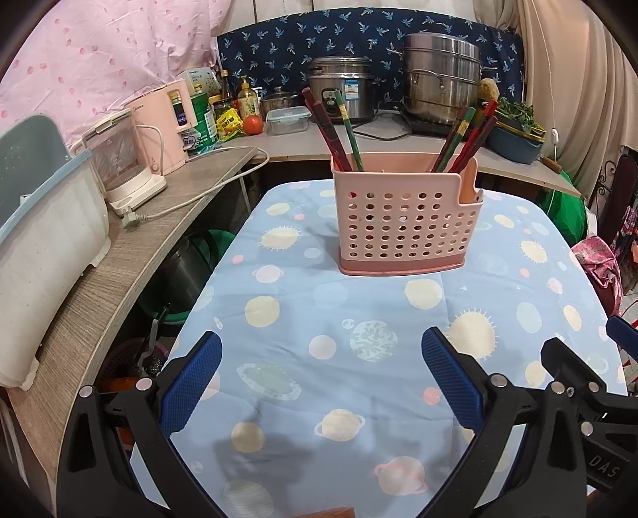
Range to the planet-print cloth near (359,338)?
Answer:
25.9 centimetres
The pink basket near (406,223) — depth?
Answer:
26.5 centimetres
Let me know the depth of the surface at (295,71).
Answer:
89.5 centimetres
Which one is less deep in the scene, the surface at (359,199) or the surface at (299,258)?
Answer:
the surface at (359,199)
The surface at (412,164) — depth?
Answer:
27.8 centimetres
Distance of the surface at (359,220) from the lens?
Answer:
27.2 centimetres
